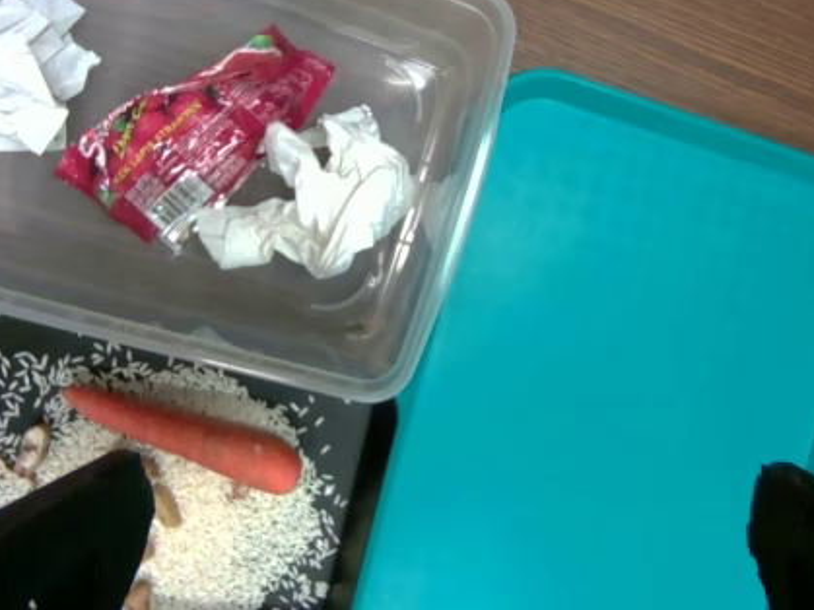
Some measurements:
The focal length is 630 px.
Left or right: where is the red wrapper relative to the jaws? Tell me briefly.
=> From what I can see, left.
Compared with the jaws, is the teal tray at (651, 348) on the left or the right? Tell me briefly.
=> Right, as far as I can tell.
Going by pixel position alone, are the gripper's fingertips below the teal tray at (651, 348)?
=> Yes.
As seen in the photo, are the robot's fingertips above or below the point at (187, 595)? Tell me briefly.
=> The robot's fingertips appear above the point at (187, 595) in the photo.
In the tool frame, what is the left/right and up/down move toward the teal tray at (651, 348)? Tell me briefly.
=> Shift 12.7cm right and 15.4cm down.
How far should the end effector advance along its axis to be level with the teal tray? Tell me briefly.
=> Around 26.5cm forward.
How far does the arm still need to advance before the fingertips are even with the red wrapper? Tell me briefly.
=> 24.2cm more.
